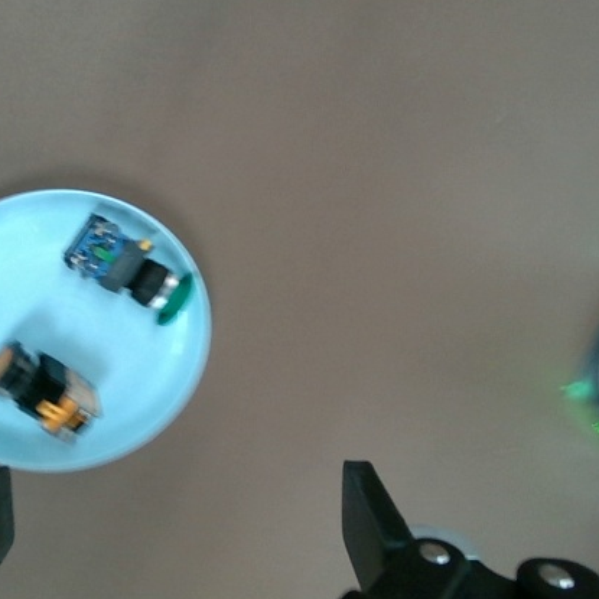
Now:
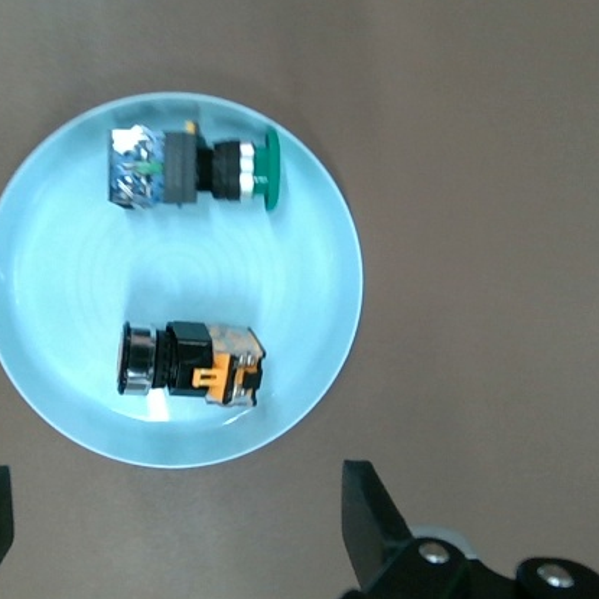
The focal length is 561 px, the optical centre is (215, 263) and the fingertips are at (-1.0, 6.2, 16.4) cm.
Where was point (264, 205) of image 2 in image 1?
[156, 317]
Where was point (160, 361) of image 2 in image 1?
[30, 386]
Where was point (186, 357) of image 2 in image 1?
[48, 391]
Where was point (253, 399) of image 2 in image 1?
[70, 438]
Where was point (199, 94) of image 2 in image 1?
[164, 226]
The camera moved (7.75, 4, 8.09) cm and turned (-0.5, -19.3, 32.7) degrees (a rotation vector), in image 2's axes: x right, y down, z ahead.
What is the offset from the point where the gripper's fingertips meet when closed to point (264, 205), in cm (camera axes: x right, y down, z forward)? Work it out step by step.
Match in image 1: (156, 317)
Lens distortion: small
Without the rotation = (156, 317) rotated by (0.5, 19.3, -32.7) degrees = (376, 284)
Shift in x = 376 - 264 = 112 px
Pixels from centre = 376 - 215 = 161 px
Depth = (focal length × move right - pixels from centre × move ahead) / shift = (561 × 7.75 - 161 × 8.09) / 112 = (4347.75 - 1302.49) / 112 = 3045.26 / 112 = 27.2 cm
Right of the camera = (x - centre x) × depth / focal length = (264 - 215) × 27.2 / 561 = 2.4 cm
Down from the camera = (y - centre y) × depth / focal length = (205 - 263) × 27.2 / 561 = -2.8 cm
From the fingertips = (right, down, depth) - fingertips = (2.4, -2.8, 27.2) - (-1.0, 6.2, 16.4) = (3.4, -9.0, 10.8) cm
Would the fingertips close on that exact spot? no
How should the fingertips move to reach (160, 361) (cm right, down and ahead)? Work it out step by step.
Match in image 1: (30, 386)
Lens distortion: small
Without the rotation = (30, 386) rotated by (0.5, 19.3, -32.7) degrees = (306, 404)
Shift in x = 306 - 160 = 146 px
Pixels from centre = 306 - 215 = 91 px
Depth = (focal length × move right - pixels from centre × move ahead) / shift = (561 × 7.75 - 91 × 8.09) / 146 = (4347.75 - 736.19) / 146 = 3611.56 / 146 = 24.7 cm
Right of the camera = (x - centre x) × depth / focal length = (160 - 215) × 24.7 / 561 = -2.4 cm
Down from the camera = (y - centre y) × depth / focal length = (361 - 263) × 24.7 / 561 = 4.3 cm
From the fingertips = (right, down, depth) - fingertips = (-2.4, 4.3, 24.7) - (-1.0, 6.2, 16.4) = (-1.4, -1.9, 8.3) cm
Would the fingertips close on that exact spot? no
